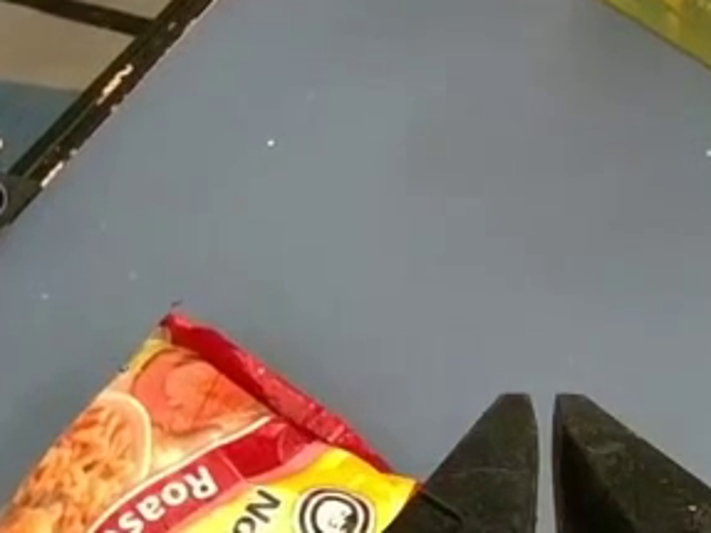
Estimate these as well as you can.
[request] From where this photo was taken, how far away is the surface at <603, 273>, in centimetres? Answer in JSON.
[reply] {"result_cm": 32.2}
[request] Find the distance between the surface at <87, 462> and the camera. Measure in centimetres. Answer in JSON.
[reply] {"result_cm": 24.9}
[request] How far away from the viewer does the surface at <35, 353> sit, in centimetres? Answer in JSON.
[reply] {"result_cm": 31.9}
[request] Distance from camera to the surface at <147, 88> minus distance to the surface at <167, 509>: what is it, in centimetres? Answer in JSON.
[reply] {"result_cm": 18.1}
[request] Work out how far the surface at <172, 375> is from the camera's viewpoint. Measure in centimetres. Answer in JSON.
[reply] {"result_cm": 26.8}
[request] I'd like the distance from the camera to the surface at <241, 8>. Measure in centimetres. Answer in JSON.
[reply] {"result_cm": 45.6}
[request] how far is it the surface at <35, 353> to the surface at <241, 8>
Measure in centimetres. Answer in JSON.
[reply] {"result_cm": 22.5}
